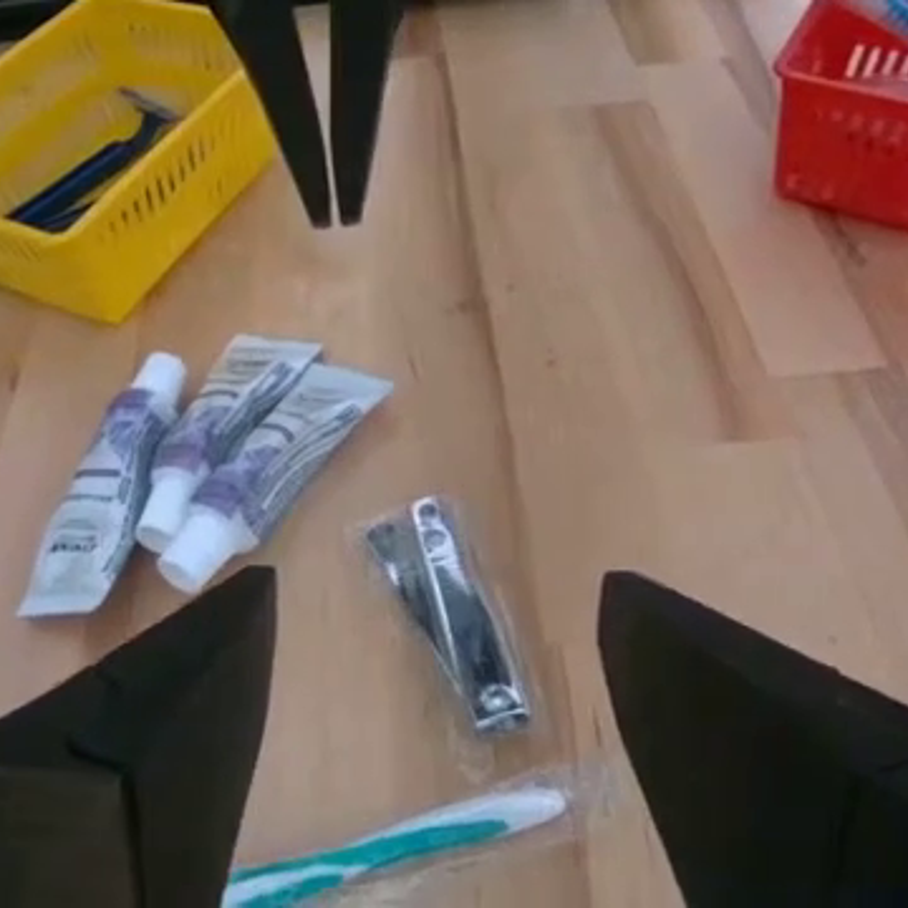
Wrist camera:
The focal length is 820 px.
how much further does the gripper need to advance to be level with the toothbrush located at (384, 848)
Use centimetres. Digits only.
5.7
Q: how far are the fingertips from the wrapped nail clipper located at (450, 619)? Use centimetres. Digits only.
13.0
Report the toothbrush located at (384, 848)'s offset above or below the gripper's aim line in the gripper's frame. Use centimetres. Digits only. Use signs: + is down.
10.3
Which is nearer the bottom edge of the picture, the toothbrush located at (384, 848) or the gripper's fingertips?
the toothbrush located at (384, 848)
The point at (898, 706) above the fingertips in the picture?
no
